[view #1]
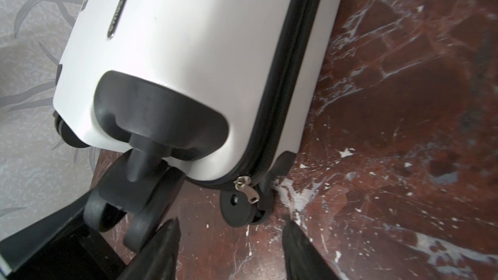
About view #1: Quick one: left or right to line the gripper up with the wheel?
Left.
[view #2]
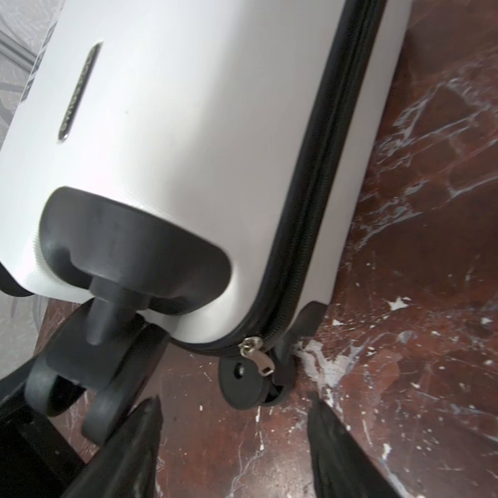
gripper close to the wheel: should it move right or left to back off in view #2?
Right.
